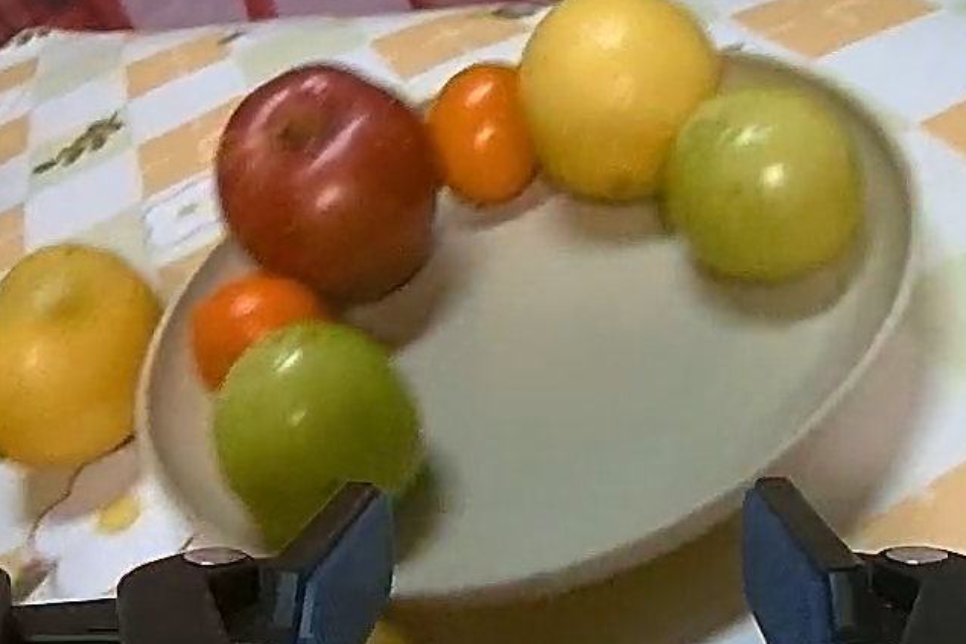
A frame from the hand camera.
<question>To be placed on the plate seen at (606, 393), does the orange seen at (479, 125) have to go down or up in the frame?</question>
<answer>down</answer>
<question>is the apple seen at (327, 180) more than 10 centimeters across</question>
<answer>nope</answer>
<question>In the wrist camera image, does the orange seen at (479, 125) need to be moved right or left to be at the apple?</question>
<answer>left</answer>
